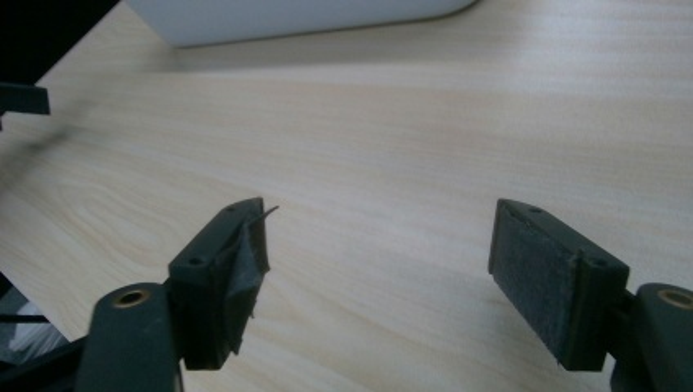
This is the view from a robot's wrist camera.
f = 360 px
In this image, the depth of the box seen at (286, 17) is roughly 0.248 m.
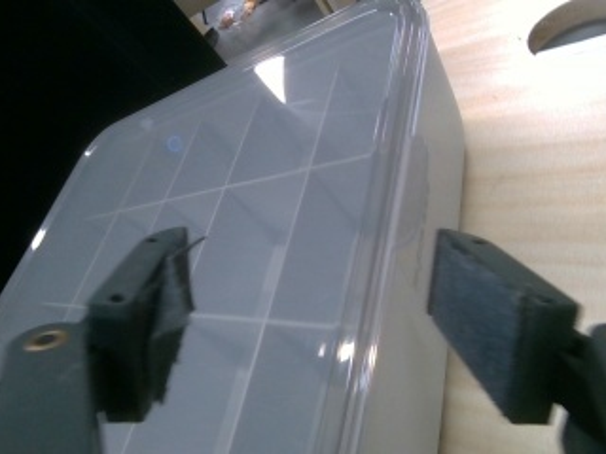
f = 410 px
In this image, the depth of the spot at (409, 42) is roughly 0.187 m.
